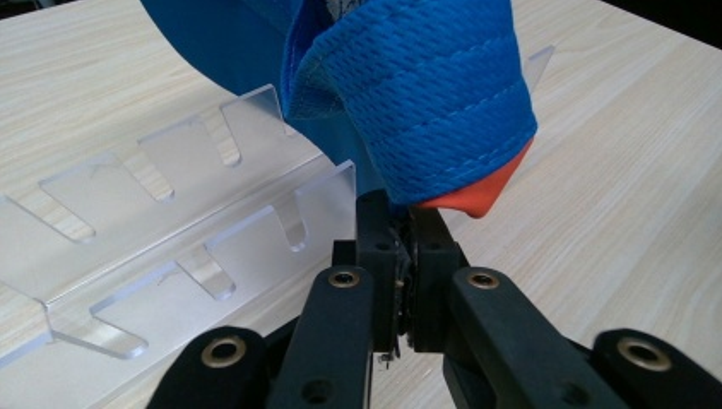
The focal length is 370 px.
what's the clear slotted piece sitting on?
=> the light wood-grain tabletop
How far off is the surface at column 642, row 57 from whoever took this picture?
=> 337mm or so.
distance camera the surface at column 657, row 329
=> Approximately 188mm.
How far is the blue fabric near column 416, row 101 from me, looking through this camera?
=> The depth is 72mm.
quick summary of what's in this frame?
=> A black gripper is at a blue fabric item with an orange part, next to a clear plastic slotted rack on a light wood-grain table.
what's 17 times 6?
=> 17 times 6 is 102.
For this image, determine the depth of the surface at column 505, row 331.
=> Close to 60mm.
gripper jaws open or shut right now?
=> The jaws are shut, or very nearly so.
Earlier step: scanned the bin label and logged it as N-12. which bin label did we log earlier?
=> N-12
